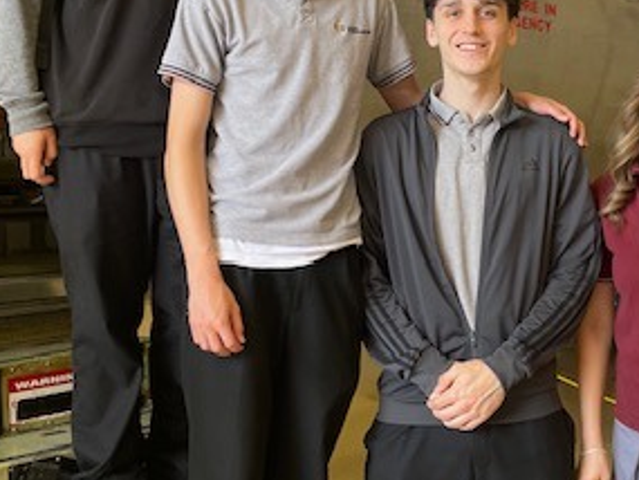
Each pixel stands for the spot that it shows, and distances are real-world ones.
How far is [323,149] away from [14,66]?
906mm

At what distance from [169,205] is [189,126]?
343mm

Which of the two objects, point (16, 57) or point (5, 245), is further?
point (5, 245)

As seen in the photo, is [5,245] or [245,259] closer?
[245,259]

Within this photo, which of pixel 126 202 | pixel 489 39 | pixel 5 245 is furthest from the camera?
pixel 5 245

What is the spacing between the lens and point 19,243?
5.74 m

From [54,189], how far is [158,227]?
306mm

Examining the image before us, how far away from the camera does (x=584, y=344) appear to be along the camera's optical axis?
3024 millimetres

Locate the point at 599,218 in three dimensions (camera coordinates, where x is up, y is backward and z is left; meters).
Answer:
(0.05, -2.91, -0.73)

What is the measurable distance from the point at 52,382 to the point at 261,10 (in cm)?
169

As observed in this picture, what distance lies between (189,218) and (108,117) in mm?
582

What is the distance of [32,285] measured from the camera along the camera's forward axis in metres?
4.40

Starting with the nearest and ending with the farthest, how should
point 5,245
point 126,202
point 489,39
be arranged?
point 489,39, point 126,202, point 5,245

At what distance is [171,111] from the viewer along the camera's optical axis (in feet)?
9.30

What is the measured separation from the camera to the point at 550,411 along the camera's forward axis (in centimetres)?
285

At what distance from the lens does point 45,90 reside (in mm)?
3294

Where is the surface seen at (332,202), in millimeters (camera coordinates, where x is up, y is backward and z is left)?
(96, -2916, -36)

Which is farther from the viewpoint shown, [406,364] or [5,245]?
[5,245]

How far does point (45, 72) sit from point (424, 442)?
1529 millimetres

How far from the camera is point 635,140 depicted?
294 cm

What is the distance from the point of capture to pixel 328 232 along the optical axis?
9.57 ft

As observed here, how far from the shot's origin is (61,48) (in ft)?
10.7

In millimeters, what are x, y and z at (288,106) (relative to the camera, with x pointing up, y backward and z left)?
(339, -2875, 78)
